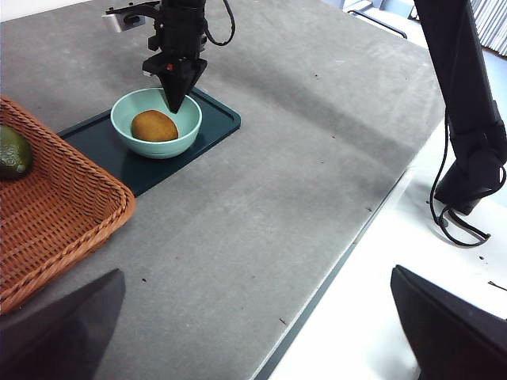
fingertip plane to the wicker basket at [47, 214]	27.9 centimeters
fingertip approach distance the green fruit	30.4 centimeters
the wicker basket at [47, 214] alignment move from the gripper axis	left: 24.7 centimeters, then down: 10.3 centimeters
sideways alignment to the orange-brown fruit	left: 14.6 centimeters
